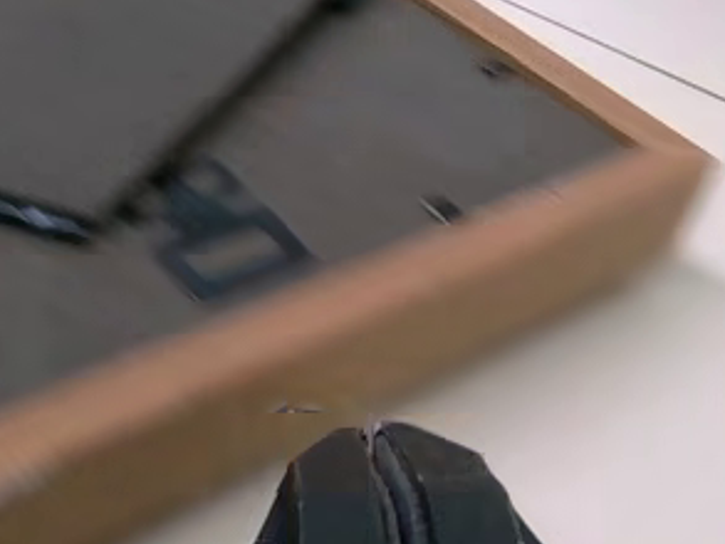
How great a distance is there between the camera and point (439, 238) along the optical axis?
0.148 metres

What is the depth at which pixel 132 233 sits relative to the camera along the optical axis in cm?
14.0

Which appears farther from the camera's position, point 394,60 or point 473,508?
point 394,60

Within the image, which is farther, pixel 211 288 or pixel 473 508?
pixel 211 288

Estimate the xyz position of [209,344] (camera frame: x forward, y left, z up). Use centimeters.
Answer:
(12.4, 2.0, -0.9)

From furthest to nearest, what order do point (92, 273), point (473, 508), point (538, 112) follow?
point (538, 112) → point (92, 273) → point (473, 508)

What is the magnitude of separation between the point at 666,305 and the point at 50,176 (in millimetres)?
113

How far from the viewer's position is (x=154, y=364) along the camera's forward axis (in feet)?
0.394

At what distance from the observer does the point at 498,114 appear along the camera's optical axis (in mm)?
180

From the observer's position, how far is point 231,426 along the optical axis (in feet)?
0.419

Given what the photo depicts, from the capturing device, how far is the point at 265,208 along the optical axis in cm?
15.0

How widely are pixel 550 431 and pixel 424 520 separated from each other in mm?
88

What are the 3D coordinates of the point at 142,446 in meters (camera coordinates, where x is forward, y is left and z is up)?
(0.116, 0.027, -0.021)

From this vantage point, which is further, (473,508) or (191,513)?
(191,513)

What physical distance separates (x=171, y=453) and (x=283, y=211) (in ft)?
0.146

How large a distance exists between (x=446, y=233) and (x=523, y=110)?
0.142 ft

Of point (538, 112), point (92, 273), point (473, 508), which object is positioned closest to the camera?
point (473, 508)

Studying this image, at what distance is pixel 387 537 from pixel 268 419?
0.062 metres

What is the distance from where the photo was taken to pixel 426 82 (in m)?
0.186

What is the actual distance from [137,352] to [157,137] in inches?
1.79

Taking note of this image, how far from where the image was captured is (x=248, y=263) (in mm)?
139

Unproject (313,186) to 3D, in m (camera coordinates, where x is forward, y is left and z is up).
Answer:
(0.155, 0.008, 0.013)

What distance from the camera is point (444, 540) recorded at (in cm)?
7.0
